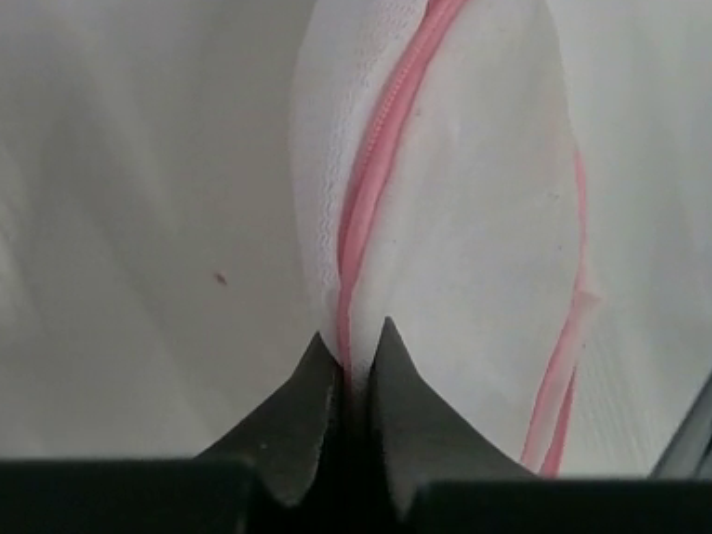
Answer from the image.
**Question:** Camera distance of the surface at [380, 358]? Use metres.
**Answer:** 0.119 m.

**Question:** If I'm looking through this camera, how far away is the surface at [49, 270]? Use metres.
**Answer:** 0.153 m.

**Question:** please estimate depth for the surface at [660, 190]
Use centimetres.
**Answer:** 35.0 cm.

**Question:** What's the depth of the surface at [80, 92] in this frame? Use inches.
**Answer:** 6.2 in.

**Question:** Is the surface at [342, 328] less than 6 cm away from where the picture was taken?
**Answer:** No.

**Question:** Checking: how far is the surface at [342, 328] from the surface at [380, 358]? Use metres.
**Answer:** 0.008 m.

